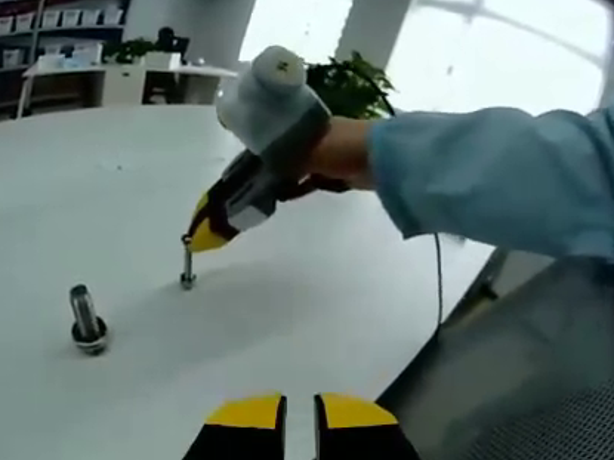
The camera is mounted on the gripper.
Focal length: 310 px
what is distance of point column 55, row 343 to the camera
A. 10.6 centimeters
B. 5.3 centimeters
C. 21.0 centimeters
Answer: C
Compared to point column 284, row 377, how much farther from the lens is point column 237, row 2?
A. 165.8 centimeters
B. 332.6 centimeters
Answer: B
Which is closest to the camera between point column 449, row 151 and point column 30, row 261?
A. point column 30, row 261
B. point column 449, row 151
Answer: B
